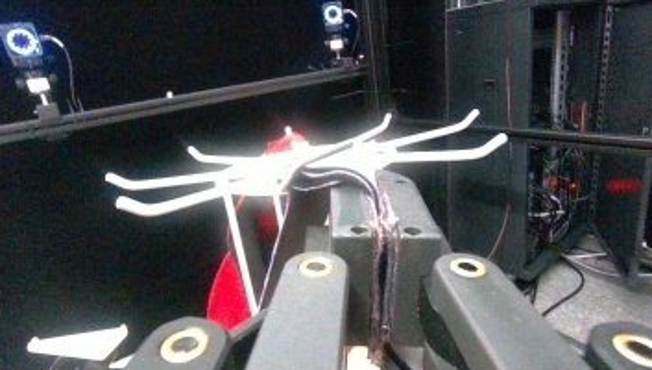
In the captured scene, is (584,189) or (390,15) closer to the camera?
(390,15)

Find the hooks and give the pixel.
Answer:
[307, 161]

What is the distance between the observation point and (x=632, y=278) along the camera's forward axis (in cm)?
140.8

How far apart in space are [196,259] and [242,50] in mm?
698

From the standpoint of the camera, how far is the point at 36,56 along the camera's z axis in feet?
3.185

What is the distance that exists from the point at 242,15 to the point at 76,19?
1.545ft

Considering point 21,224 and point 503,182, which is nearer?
point 21,224

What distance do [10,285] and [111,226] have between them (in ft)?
0.907

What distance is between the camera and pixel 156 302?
126.2 cm

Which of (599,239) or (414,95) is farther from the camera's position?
(599,239)

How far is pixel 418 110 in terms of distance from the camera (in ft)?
5.395

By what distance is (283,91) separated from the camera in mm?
1383

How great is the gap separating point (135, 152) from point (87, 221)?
229 mm

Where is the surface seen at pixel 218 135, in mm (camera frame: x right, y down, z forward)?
(-341, -156, 1279)

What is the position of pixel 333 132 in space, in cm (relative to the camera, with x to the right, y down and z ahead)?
(2.8, -19.9, 152.3)

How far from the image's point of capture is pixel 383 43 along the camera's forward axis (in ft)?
4.755

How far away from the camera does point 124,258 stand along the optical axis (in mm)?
1188

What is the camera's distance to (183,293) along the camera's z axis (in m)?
1.303
